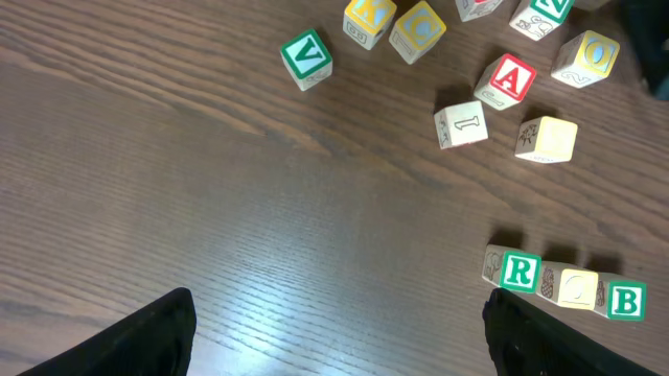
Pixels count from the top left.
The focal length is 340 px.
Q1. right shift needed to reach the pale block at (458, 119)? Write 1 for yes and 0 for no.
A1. 1

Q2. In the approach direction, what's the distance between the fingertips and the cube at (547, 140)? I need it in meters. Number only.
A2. 0.180

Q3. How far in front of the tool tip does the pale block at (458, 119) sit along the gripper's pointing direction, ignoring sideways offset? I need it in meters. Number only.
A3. 0.185

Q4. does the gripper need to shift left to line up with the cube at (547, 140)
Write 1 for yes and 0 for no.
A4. 0

